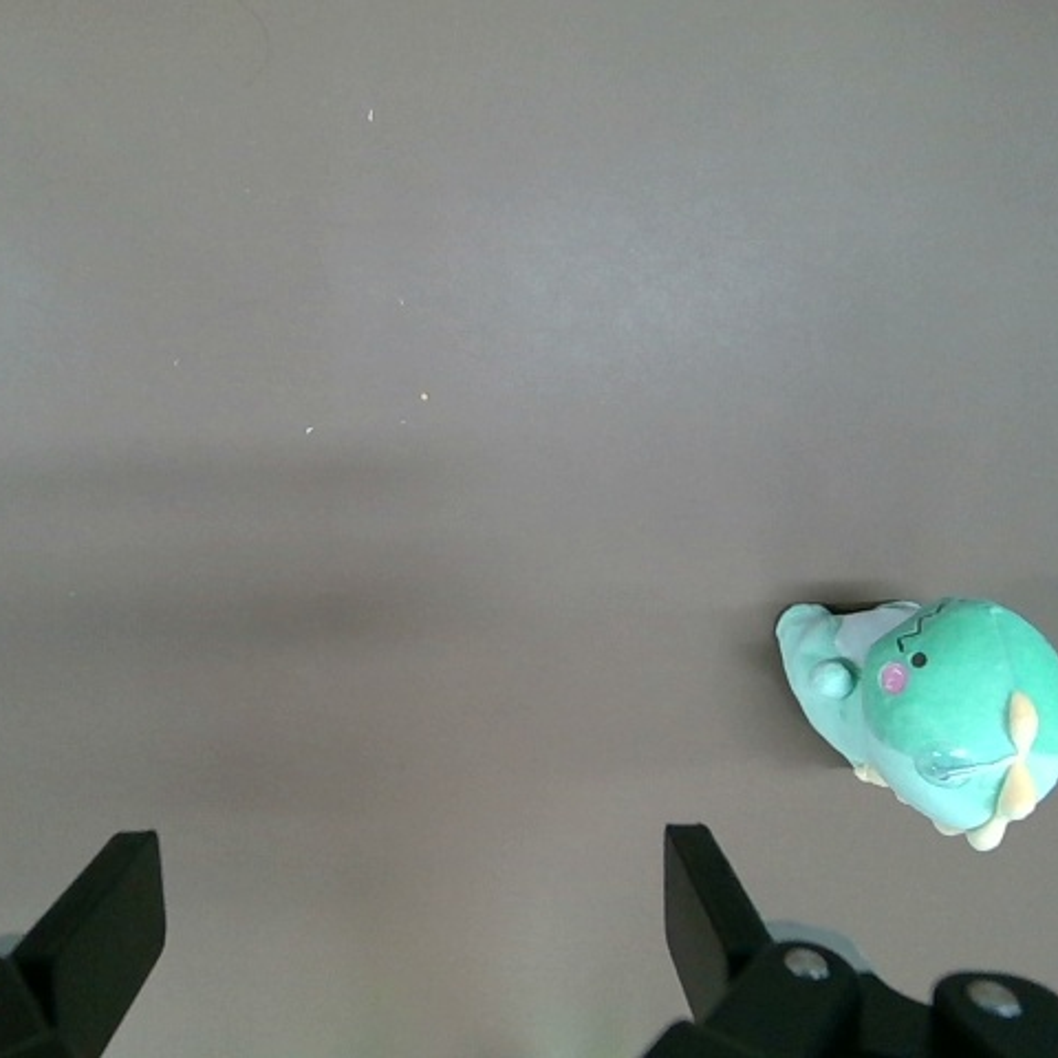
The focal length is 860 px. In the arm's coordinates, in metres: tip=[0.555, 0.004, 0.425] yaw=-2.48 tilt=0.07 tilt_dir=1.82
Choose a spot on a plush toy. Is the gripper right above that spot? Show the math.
Plush toy: at (946, 704)
Spot straight below the gripper: (466, 505)
Offset right in the picture ≈ 0.249 m
Offset up in the picture ≈ -0.081 m
Picture right, in the arm's axes = (cos(yaw), sin(yaw)) = (cos(-2.48), sin(-2.48)) = (-0.789, -0.614)
Picture up, in the arm's axes = (-sin(yaw), cos(yaw)) = (0.614, -0.789)
Move = offset right * picture right + offset up * picture up = 0.249 * (-0.789, -0.614) + (-0.081) * (0.614, -0.789) = (-0.246, -0.089) m
Target = tip + move = (0.555, 0.004) + (-0.246, -0.089) = (0.309, -0.085) m
Length of the move = sqrt((-0.246)^2 + (-0.089)^2) = 0.262 m
Lined up (within 0.02 m)? 0.262 >= 0.02, so no
